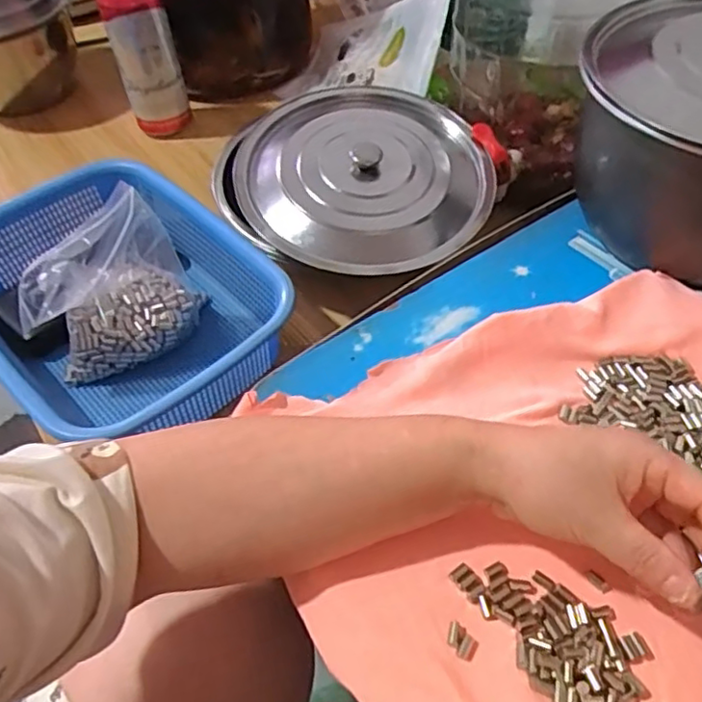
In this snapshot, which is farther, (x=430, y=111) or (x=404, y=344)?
(x=430, y=111)

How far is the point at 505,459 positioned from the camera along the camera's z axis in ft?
1.002

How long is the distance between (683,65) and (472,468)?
32.4 centimetres

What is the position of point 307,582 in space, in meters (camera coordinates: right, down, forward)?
(-0.023, 0.125, 0.344)

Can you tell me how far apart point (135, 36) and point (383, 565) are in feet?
1.967

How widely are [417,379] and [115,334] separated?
248mm

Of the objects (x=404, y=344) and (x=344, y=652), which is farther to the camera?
(x=404, y=344)

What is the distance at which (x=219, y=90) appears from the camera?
2.568ft

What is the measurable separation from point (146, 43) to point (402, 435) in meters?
0.553

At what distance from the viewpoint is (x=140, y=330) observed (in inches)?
19.87

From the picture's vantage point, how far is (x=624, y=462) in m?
0.299

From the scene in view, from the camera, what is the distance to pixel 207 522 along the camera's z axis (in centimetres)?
31.5

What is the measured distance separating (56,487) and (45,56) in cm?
65.1

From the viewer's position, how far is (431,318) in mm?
459

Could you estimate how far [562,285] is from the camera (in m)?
0.481

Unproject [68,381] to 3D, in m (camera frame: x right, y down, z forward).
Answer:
(-0.229, 0.025, 0.521)

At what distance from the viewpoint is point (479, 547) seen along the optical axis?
346 mm

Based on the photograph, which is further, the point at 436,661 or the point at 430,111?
the point at 430,111

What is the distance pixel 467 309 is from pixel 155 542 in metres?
0.267

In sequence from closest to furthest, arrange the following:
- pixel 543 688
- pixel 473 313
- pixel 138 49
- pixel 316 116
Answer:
1. pixel 543 688
2. pixel 473 313
3. pixel 316 116
4. pixel 138 49

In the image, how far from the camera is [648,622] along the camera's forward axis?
1.037 ft

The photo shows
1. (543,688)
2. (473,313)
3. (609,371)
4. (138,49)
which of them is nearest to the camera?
(543,688)

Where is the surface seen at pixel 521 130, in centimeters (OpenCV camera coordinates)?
(18.2, -23.6, 66.7)
